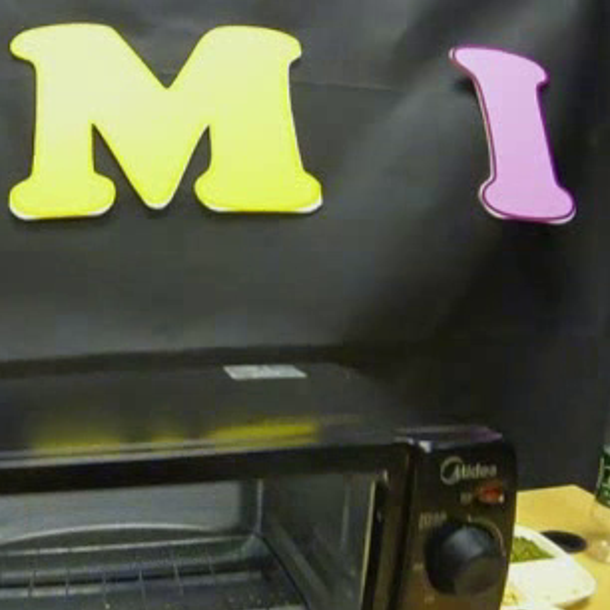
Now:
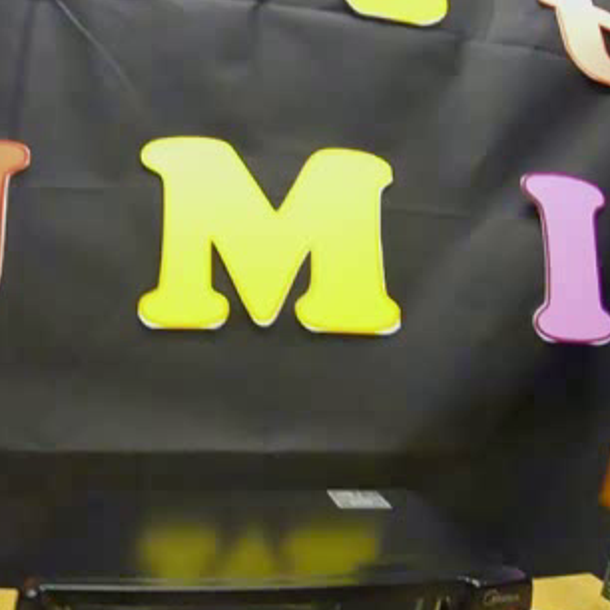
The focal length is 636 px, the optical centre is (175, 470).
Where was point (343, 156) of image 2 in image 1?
[243, 32]
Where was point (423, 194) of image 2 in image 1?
[338, 68]
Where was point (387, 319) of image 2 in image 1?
[306, 196]
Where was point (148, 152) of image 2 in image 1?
[19, 42]
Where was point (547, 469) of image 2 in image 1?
[513, 365]
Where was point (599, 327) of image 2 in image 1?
[556, 205]
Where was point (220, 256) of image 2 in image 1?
[103, 138]
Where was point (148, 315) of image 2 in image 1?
[21, 207]
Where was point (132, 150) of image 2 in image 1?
[2, 42]
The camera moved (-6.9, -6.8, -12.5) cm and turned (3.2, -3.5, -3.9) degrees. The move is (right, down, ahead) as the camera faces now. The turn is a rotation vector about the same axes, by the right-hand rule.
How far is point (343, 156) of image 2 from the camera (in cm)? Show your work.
Match in image 1: (243, 32)
Lens distortion: too large to triangulate
Estimated depth ≈ 69.8 cm
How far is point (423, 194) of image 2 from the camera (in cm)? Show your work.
Match in image 1: (338, 68)
Lens distortion: too large to triangulate
Estimated depth ≈ 71.9 cm
